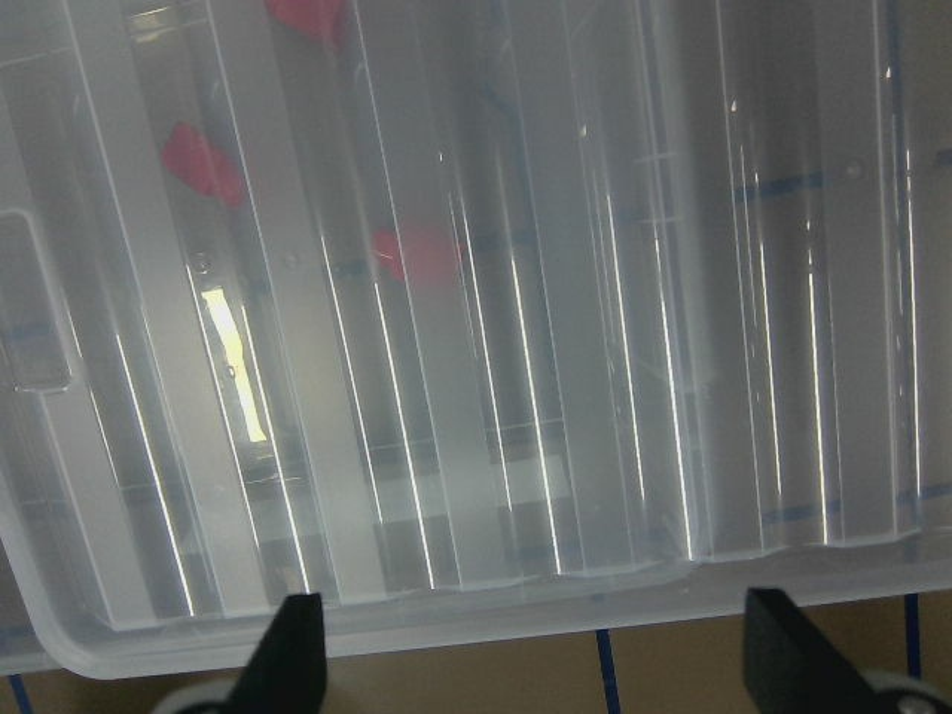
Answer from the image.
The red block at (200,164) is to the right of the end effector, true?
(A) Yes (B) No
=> B
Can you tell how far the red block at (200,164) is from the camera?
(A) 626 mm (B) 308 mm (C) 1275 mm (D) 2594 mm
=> B
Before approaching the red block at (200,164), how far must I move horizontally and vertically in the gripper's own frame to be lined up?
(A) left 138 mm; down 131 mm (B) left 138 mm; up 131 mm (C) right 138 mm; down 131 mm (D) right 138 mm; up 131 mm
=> B
